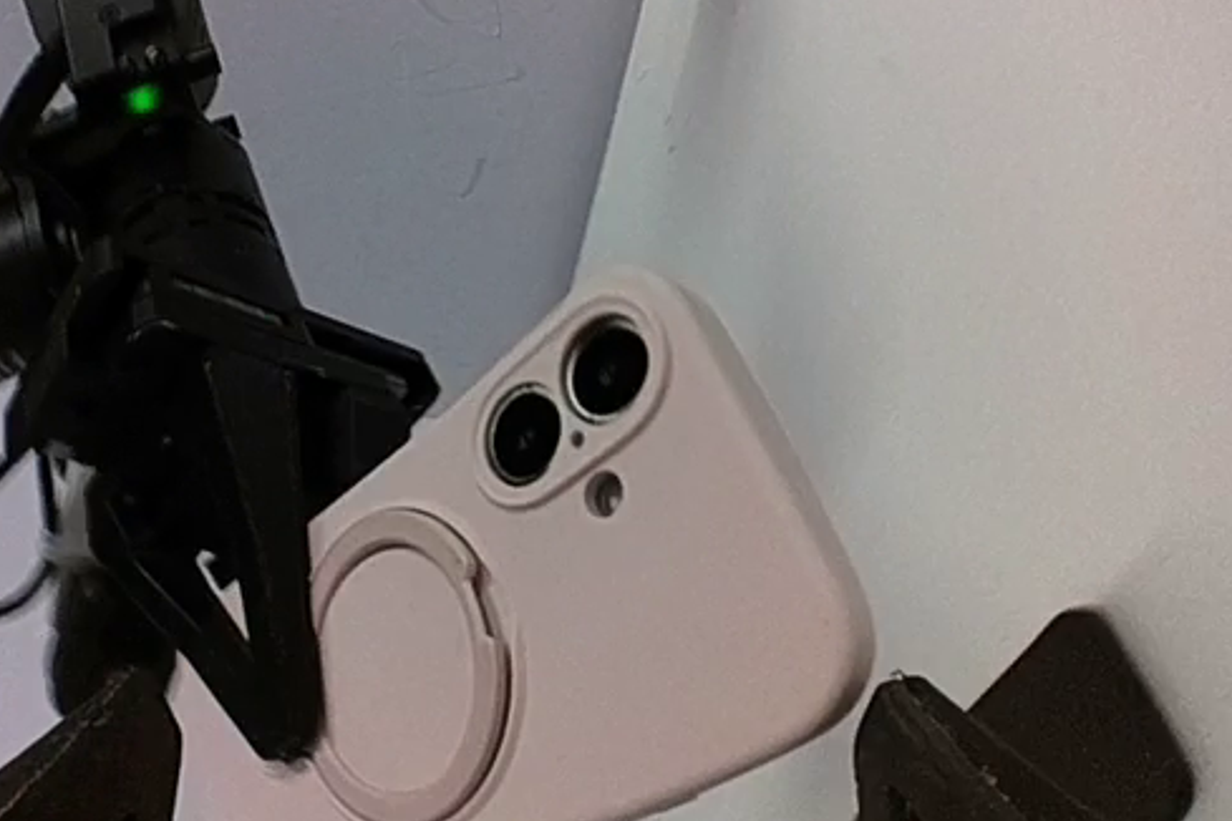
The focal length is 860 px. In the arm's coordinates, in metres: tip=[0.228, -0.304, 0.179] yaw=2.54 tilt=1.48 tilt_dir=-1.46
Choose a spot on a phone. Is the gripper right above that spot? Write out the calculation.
Phone: pixel (588, 603)
Where the gripper would land: (739, 730)
Error right in the image ≈ -0.016 m
Error up in the image ≈ 0.018 m
Image right, in the arm's axes = (cos(yaw), sin(yaw)) = (cos(2.54), sin(2.54)) = (-0.824, 0.566)
Image up, in the arm's axes = (-sin(yaw), cos(yaw)) = (-0.566, -0.824)
Move = error right * image right + error up * image up = -0.016 * (-0.824, 0.566) + 0.018 * (-0.566, -0.824) = (0.003, -0.024) m
Goal = tip + move = (0.228, -0.304) + (0.003, -0.024) = (0.231, -0.328) m
Length of the move = sqrt(0.003^2 + (-0.024)^2) = 0.024 m
Lined up (within 0.02 m)? 0.024 >= 0.02, so no
